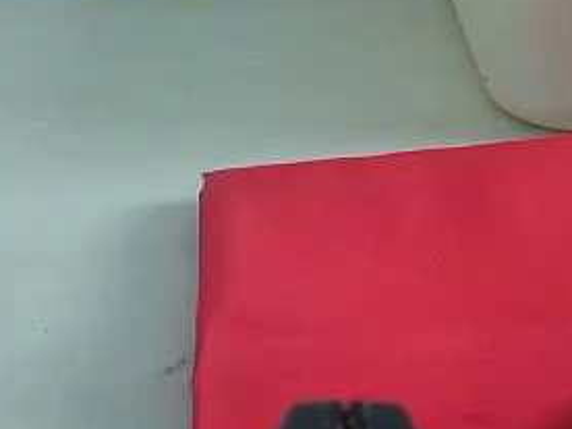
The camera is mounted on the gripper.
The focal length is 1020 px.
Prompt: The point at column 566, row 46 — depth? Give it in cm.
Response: 45.0 centimeters

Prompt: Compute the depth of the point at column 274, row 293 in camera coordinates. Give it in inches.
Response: 14.7 inches

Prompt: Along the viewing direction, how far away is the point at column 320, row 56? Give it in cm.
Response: 55.8 centimeters

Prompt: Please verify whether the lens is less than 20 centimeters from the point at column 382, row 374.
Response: nope

